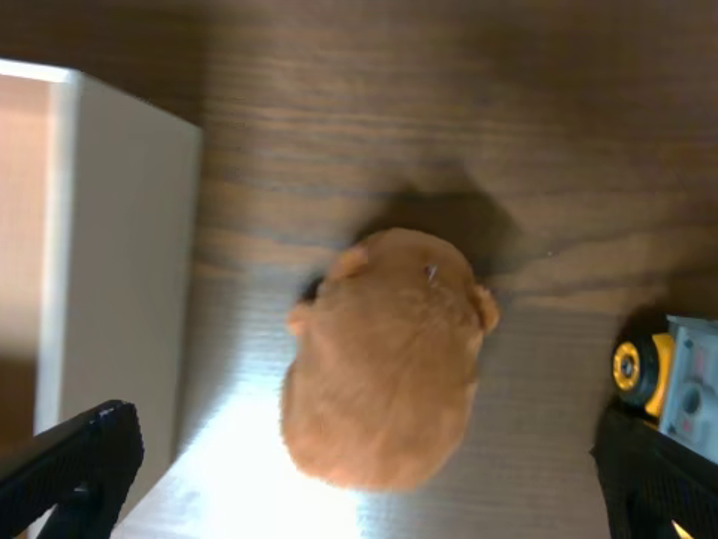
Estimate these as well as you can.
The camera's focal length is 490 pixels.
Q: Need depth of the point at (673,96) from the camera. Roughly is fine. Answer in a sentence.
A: In this image, the depth of the point at (673,96) is roughly 231 mm.
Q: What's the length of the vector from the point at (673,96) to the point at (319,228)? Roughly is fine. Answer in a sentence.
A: The estimated distance from the point at (319,228) to the point at (673,96) is 185 mm.
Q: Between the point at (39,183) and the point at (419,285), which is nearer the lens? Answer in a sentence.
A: In the depth comparison of the point at (419,285) and the point at (39,183), the closer one is the point at (419,285).
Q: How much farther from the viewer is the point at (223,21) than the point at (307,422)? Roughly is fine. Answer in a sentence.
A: Seen from the camera, the point at (223,21) lies further off than the point at (307,422) by about 62 mm.
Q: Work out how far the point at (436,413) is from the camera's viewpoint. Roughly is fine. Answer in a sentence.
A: The range from the camera to the point at (436,413) is 168 mm.
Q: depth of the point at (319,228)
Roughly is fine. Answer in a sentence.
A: The point at (319,228) appears at a camera distance of 248 mm.
